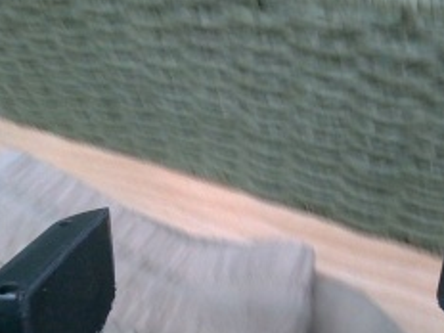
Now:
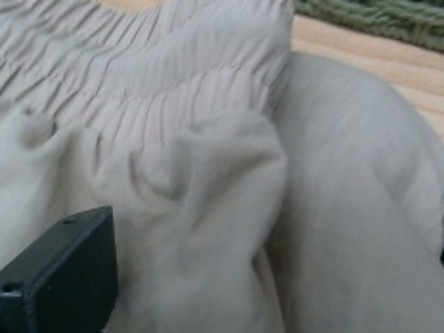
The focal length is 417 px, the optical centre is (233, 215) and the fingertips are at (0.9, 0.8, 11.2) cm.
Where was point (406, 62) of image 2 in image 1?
[405, 265]
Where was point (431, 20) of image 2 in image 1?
[421, 234]
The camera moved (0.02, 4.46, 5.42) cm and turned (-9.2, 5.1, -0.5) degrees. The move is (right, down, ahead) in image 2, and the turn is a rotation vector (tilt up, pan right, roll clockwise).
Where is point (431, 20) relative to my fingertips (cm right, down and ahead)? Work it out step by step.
Match in image 1: (421, 234)
Lens distortion: small
With the camera's turn undone = (421, 234) rotated by (9.2, -5.1, 0.5) degrees = (379, 169)
Parallax in y = 169 - 20 = 149 px
Pixels from centre = 169 - 215 = -46 px
Depth = (focal length * move down - pixels from centre * move ahead) / parallax = (417 * 4.46 - (-46) * 5.42) / 149 = (1859.82 - (-249.32)) / 149 = 2109.14 / 149 = 14.2 cm
Right of the camera = (x - centre x) * depth / focal length = (431 - 233) * 14.2 / 417 = 6.7 cm
Down from the camera = (y - centre y) * depth / focal length = (20 - 215) * 14.2 / 417 = -6.6 cm
Offset = (right, down, depth) - fingertips = (6.7, -6.6, 14.2) - (0.9, 0.8, 11.2) = (5.8, -7.4, 3.0) cm
Is that point where the fingertips would close? no
